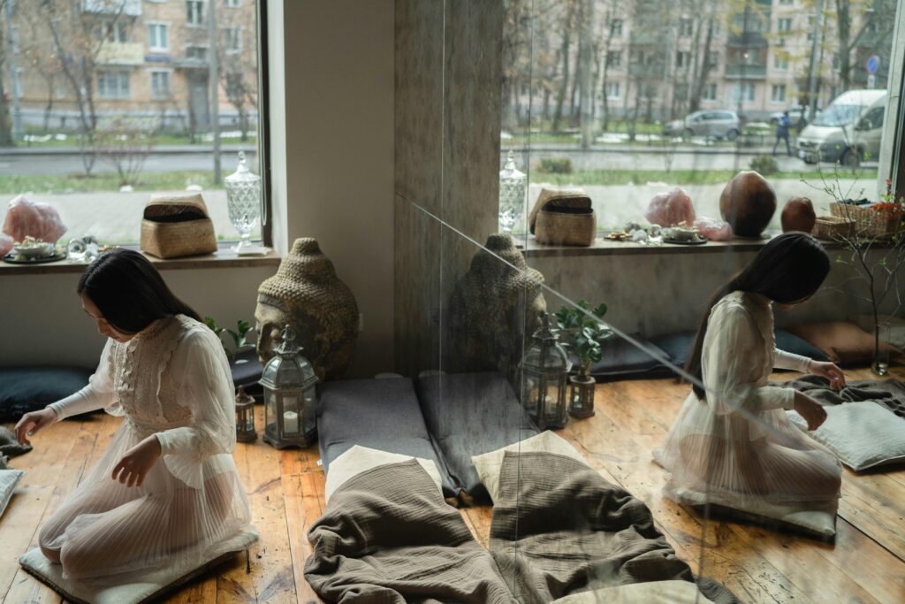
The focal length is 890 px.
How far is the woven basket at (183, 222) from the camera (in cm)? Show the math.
Edges: (140, 227), (214, 227)
Physical size ≈ 33.8 cm
Size in the image = 214 − 140 = 74 px
Depth = focal length × physical size / size in the image = 890 × 33.8 / 74 = 406.5 cm
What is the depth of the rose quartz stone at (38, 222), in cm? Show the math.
Edges: (2, 228), (66, 228)
Physical size ≈ 29.5 cm
Size in the image = 66 − 2 = 64 px
Depth = focal length × physical size / size in the image = 890 × 29.5 / 64 = 410.2 cm
